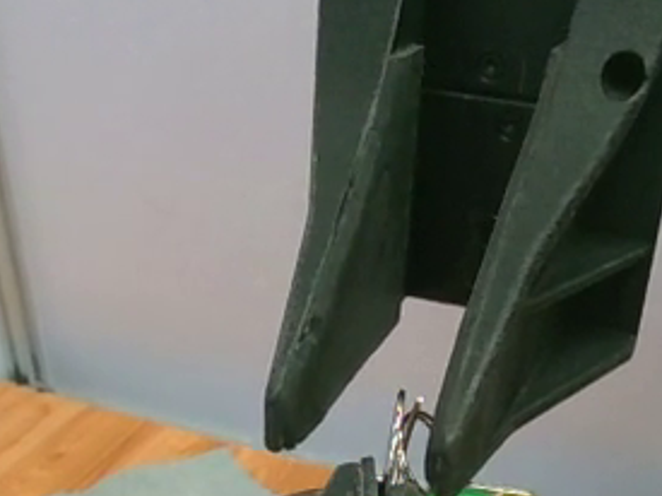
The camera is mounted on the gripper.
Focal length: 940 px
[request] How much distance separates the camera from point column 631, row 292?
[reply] Around 20.1 cm.
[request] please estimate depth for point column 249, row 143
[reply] Its depth is about 83.9 cm.
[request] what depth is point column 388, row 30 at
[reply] The depth is 18.9 cm.
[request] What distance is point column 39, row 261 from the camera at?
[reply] Depth: 99.7 cm.
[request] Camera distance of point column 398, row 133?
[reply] Depth: 19.2 cm.
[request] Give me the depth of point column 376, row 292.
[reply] 19.3 cm or so.
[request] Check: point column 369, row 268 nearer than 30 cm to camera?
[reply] Yes.
